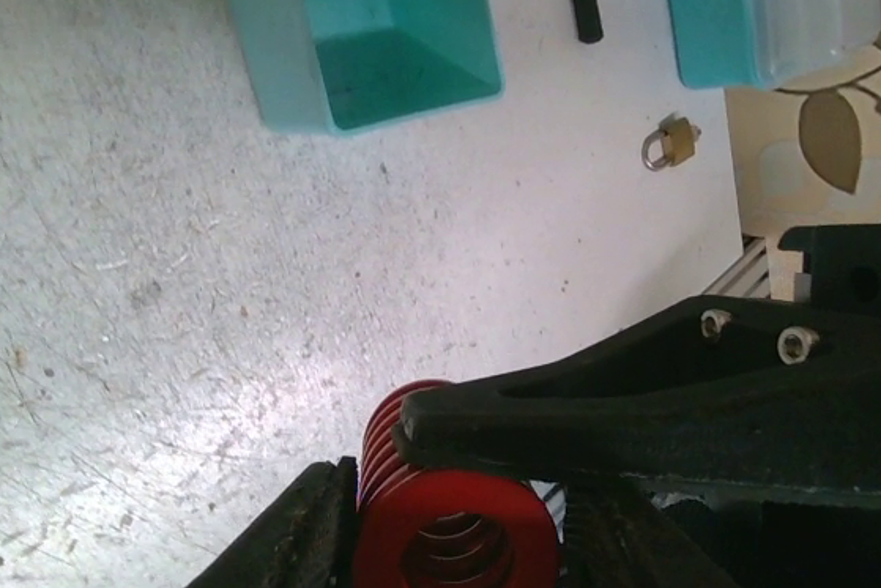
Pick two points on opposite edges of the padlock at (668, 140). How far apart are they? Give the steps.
True size ≈ 3.7 cm
Edges: (661, 128), (682, 163)
Size in pixels = √((682 - 661)² + (163 - 128)²) = 41 px
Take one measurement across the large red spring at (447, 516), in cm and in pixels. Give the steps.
True size ≈ 2.8 cm
Edges: (361, 516), (549, 516)
Size in pixels = 549 - 361 = 188 px
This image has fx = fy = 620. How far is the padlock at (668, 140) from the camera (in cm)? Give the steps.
Distance from the camera = focal length × true size / size in pixels = 620 × 3.7 / 41 = 56.0 cm
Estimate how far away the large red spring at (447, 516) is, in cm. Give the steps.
Distance from the camera = focal length × true size / size in pixels = 620 × 2.8 / 188 = 9.2 cm
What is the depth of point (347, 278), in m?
0.343
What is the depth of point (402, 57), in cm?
34.2
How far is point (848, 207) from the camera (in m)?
0.647
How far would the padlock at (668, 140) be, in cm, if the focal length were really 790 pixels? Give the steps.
Distance from the camera = focal length × true size / size in pixels = 790 × 3.7 / 41 = 71.3 cm
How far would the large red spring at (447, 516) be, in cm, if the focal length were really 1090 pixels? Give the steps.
Distance from the camera = focal length × true size / size in pixels = 1090 × 2.8 / 188 = 16.2 cm
